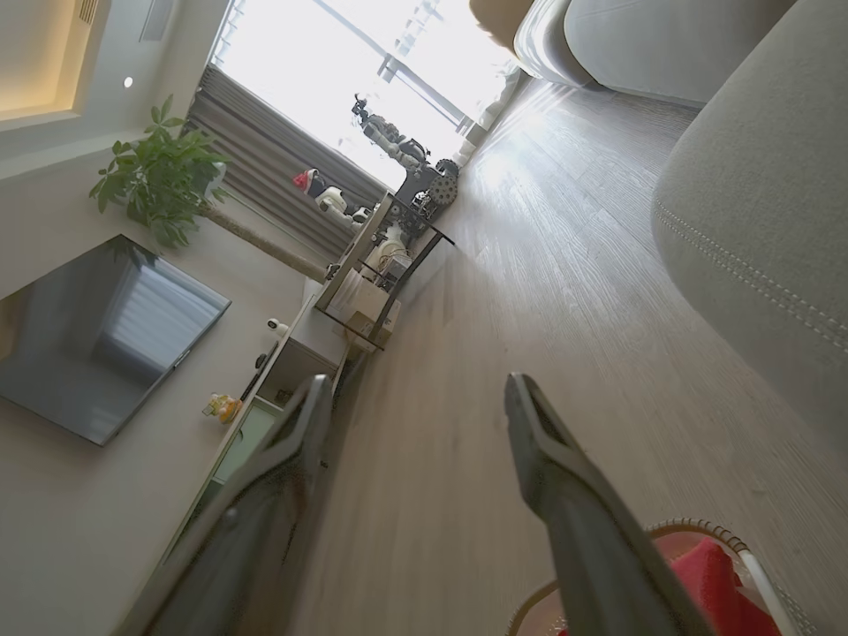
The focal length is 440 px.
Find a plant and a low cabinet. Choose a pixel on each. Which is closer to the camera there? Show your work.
Plant: pixel (160, 176), depth ~ 332.7 cm
Low cabinet: pixel (291, 353), depth ~ 243.8 cm
Comparison: 243.8 < 332.7
Closer to the camera: low cabinet
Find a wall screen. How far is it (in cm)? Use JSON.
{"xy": [75, 336], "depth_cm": 214.9}
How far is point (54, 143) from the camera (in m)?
2.987
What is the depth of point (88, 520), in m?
1.672
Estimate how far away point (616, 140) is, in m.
1.395
